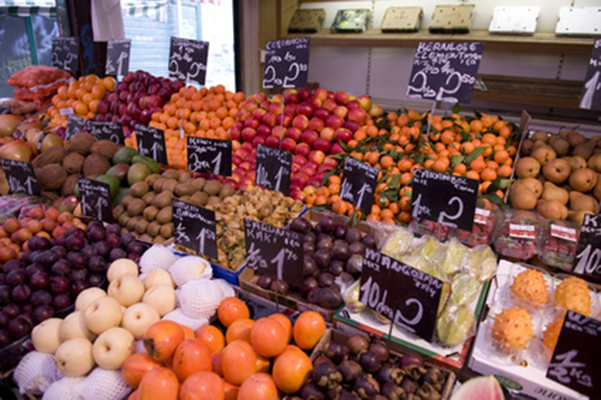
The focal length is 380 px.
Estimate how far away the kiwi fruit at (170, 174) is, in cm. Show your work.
Opposite edges: (161, 173), (179, 176)
Physical size ≈ 12.0 cm
Apparent size = √((179 - 161)² + (176 - 173)²) = 18 px
Depth = focal length · physical size / apparent size = 380 · 12.0 / 18 = 253.3 cm
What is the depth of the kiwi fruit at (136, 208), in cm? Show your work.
Opposite edges: (127, 207), (145, 207)
Physical size ≈ 11.2 cm
Apparent size = 145 - 127 = 18 px
Depth = focal length · physical size / apparent size = 380 · 11.2 / 18 = 236.4 cm
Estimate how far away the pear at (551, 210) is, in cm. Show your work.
Opposite edges: (536, 208), (567, 210)
Physical size ≈ 17.6 cm
Apparent size = √((567 - 536)² + (210 - 208)²) = 31 px
Depth = focal length · physical size / apparent size = 380 · 17.6 / 31 = 215.7 cm
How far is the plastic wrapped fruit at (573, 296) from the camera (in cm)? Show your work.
Opposite edges: (573, 276), (573, 311)
Physical size ≈ 13.2 cm
Apparent size = 311 - 276 = 35 px
Depth = focal length · physical size / apparent size = 380 · 13.2 / 35 = 143.3 cm
